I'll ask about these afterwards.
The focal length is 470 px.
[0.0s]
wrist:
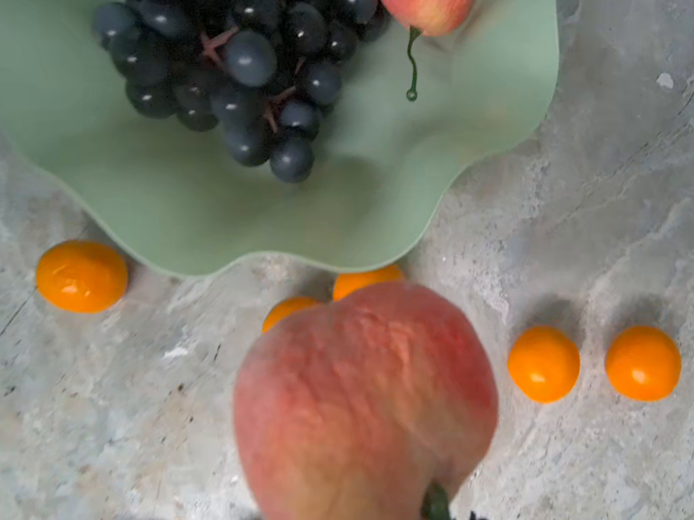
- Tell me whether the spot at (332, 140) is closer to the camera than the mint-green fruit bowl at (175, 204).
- Nope
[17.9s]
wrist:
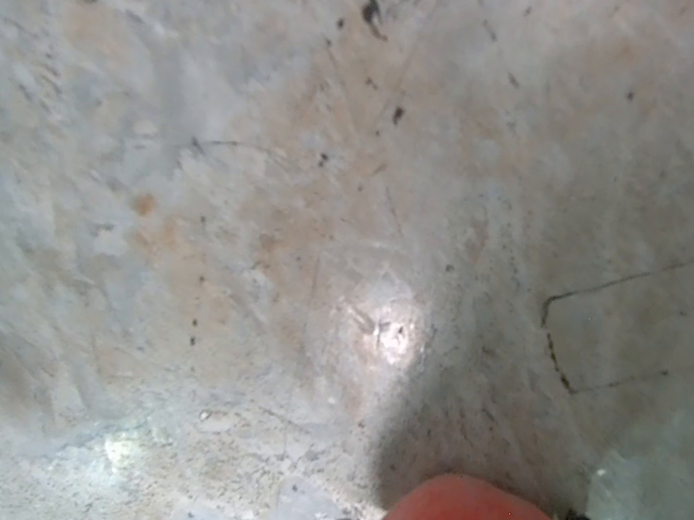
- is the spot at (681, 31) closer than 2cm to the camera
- Nope
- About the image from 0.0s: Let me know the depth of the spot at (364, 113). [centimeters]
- The depth is 23.8cm.
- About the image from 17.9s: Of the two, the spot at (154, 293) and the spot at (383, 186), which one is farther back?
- I'd go with the spot at (154, 293).
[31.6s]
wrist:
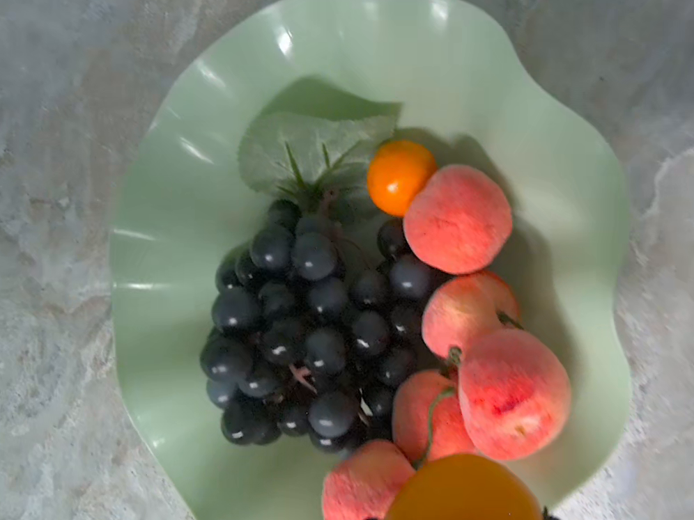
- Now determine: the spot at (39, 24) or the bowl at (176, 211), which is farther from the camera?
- Farther: the spot at (39, 24)
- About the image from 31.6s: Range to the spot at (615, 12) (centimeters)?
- Estimated at 19.0cm.
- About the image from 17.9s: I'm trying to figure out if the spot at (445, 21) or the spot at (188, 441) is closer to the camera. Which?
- That would be the spot at (445, 21).
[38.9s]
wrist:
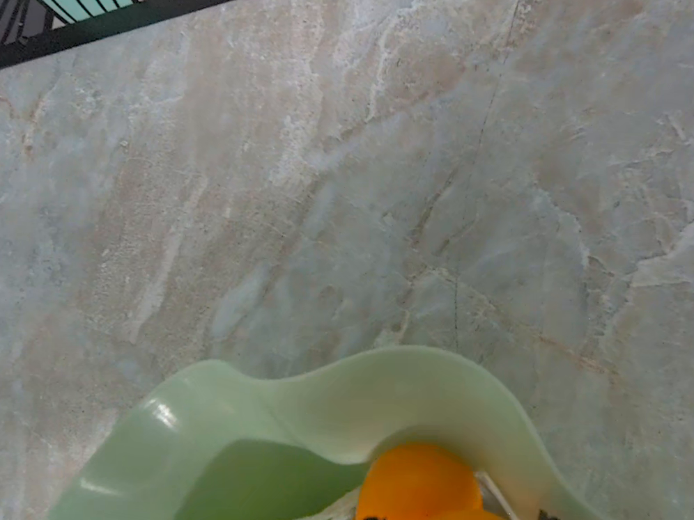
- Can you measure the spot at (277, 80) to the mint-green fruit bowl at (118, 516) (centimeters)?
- My estimate is 16.0cm.
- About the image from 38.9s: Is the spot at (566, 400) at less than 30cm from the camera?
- Yep
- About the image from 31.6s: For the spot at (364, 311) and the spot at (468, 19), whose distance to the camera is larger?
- the spot at (364, 311)
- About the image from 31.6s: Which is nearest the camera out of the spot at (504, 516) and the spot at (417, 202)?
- The spot at (504, 516).
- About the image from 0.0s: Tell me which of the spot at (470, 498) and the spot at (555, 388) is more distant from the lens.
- The spot at (470, 498), by depth.
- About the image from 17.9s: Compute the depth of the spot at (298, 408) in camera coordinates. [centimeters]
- 10.5cm.
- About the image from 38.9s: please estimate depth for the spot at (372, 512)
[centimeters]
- Close to 11.9cm.
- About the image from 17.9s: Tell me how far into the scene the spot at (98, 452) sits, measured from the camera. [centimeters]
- Around 13.2cm.
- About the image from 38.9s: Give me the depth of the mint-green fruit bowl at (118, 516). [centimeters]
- About 16.1cm.
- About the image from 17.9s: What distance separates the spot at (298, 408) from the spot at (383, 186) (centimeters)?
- That's roughly 5.0cm.
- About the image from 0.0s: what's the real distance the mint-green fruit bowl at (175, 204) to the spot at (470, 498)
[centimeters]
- My estimate is 17.7cm.
